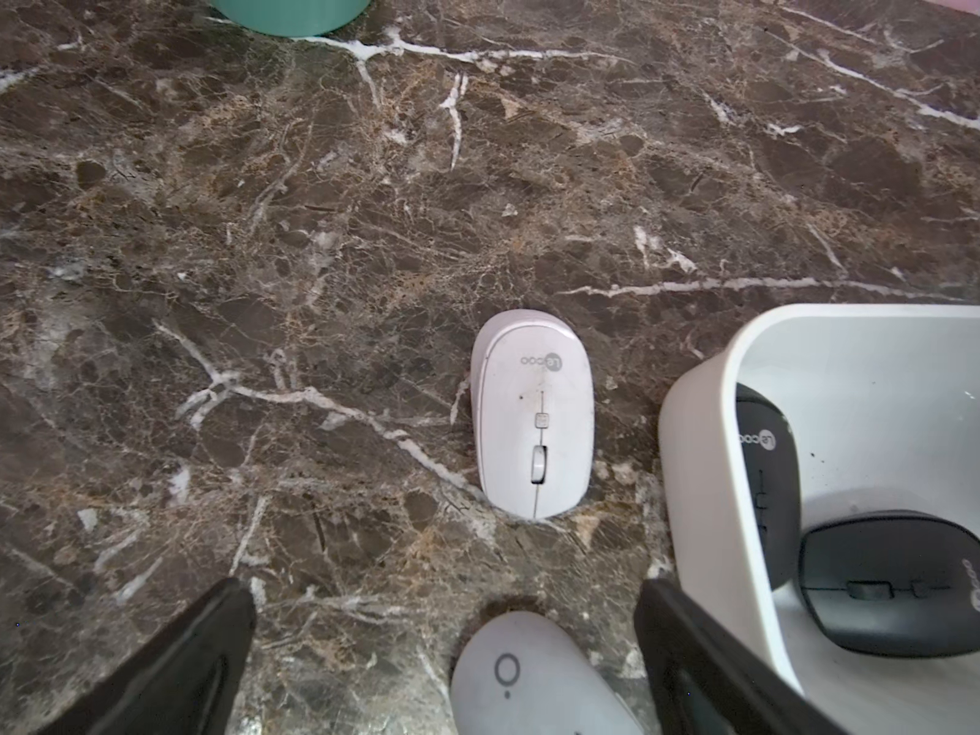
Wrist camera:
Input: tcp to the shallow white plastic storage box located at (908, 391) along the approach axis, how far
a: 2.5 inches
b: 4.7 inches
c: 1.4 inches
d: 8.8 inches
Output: b
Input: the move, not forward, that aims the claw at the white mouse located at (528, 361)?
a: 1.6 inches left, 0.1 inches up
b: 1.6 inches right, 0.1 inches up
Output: b
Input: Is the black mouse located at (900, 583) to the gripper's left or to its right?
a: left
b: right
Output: b
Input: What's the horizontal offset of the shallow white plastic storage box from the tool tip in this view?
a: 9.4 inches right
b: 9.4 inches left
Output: a
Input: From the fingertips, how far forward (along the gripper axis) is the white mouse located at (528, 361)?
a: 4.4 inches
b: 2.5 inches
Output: a
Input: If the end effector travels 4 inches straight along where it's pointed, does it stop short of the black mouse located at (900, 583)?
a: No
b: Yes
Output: a
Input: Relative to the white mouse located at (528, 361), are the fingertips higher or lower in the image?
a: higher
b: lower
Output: b
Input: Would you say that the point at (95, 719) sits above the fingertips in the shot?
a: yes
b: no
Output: b
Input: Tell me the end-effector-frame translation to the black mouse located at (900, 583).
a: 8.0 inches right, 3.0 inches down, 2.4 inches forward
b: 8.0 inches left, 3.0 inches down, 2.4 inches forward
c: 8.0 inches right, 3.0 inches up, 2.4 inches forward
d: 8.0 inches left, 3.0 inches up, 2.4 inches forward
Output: a
